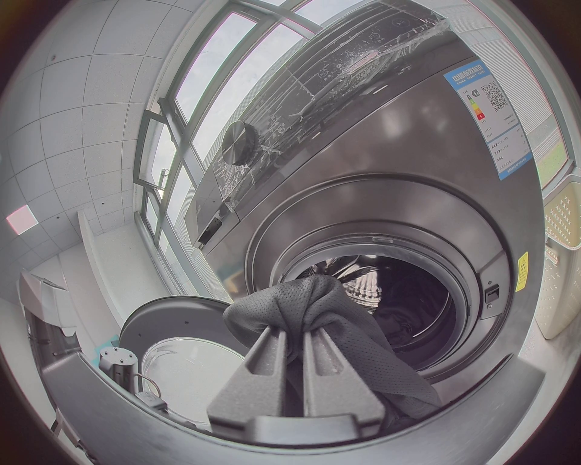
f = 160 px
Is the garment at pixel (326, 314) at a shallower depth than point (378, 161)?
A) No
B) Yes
B
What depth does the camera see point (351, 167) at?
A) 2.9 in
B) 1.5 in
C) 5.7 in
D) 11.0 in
C
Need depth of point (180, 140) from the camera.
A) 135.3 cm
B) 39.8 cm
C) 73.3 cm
A
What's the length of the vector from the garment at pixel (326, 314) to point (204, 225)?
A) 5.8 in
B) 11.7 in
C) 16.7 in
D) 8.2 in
B
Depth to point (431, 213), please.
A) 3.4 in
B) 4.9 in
B
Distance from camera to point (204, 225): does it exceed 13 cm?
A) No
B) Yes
B
